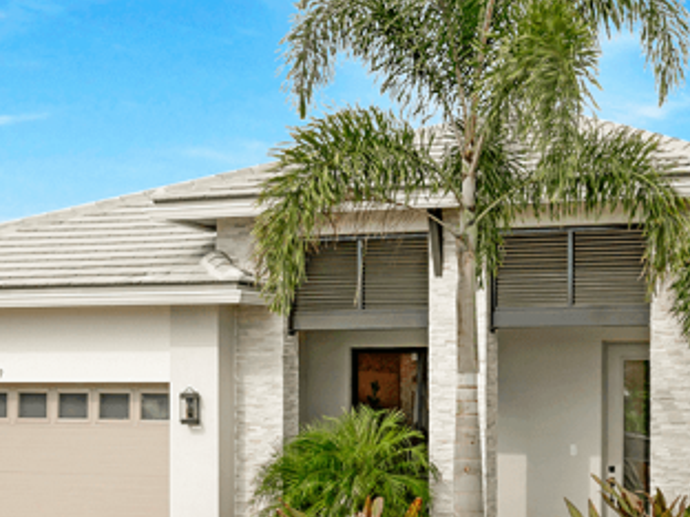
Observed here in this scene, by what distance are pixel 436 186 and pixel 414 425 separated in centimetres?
591

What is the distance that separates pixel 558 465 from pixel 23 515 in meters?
6.98

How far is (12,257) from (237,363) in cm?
380

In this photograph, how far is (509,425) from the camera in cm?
1478

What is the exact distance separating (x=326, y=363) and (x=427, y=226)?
10.9ft

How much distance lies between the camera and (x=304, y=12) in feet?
34.0

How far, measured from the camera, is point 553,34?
27.7ft

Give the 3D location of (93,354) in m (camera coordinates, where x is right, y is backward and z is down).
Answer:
(-3.13, -14.68, 1.22)

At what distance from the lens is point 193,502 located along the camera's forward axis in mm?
13826

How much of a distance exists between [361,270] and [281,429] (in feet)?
7.06

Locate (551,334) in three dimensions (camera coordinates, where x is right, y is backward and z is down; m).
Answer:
(2.66, -14.58, 0.98)

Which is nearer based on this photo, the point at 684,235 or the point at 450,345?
the point at 684,235

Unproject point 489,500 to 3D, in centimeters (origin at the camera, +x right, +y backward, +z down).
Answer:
(171, -1331, 286)

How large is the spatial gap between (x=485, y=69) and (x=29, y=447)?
8.58 m

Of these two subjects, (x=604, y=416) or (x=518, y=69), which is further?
(x=604, y=416)

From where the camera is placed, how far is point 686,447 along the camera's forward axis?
472 inches

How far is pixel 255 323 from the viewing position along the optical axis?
1422 centimetres

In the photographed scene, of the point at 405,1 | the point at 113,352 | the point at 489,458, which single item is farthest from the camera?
the point at 113,352

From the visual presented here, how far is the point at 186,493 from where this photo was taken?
13880mm

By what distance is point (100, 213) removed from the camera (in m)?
17.6

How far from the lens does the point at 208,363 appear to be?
1394 cm

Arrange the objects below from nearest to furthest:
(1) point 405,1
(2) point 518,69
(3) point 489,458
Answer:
(2) point 518,69, (1) point 405,1, (3) point 489,458

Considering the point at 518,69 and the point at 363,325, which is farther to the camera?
the point at 363,325
